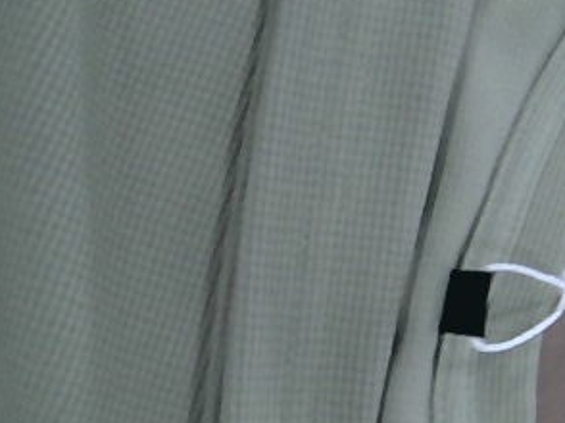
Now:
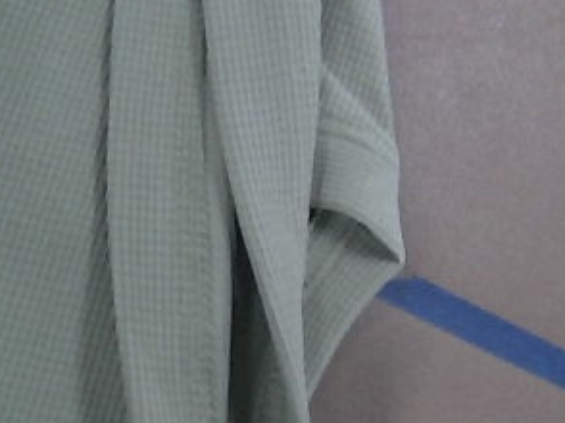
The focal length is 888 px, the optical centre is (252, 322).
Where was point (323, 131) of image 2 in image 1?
out of view
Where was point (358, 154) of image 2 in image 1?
out of view
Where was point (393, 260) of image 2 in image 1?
out of view
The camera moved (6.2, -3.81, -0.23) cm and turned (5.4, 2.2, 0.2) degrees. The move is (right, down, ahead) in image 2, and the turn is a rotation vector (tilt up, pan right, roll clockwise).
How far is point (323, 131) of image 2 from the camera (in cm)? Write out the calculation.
Match in image 1: out of view, so can't triangulate
Depth ≈ 22.1 cm
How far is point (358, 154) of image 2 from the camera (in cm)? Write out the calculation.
Match in image 1: out of view, so can't triangulate
Depth ≈ 21.9 cm
